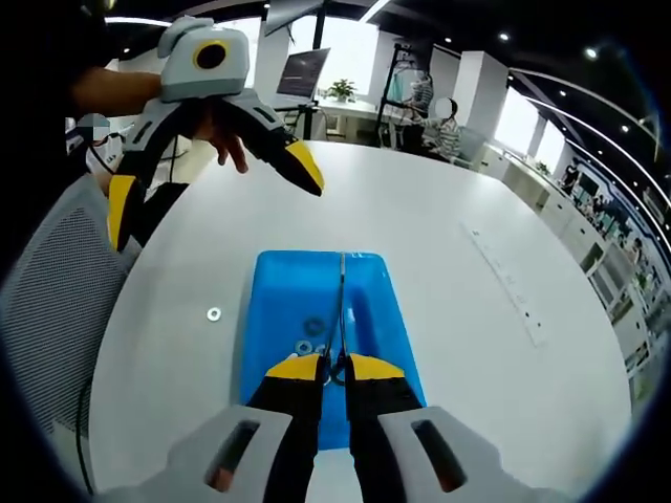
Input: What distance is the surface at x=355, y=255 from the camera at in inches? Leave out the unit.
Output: 8.7
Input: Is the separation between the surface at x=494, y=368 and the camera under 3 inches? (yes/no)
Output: No
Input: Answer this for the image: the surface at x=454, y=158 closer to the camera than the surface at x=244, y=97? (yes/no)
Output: No
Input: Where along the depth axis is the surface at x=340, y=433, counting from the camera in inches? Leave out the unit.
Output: 5.4
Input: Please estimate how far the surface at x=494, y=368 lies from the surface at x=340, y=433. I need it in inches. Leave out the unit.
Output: 7.5
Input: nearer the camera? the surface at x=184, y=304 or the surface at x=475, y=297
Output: surface at x=184, y=304
